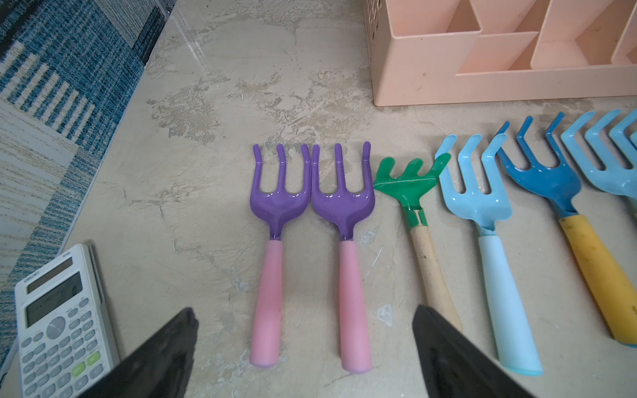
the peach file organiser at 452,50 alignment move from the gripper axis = Right: 14.5 cm, then up: 10.7 cm
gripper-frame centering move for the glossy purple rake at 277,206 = Left: 3.7 cm, then down: 4.0 cm
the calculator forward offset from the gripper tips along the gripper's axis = 6.0 cm
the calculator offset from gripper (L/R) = Left: 22.6 cm
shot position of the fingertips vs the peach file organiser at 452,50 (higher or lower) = Lower
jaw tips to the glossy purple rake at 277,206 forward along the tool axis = 16.1 cm
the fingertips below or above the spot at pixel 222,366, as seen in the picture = Above
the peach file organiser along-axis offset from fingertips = 20.0 cm
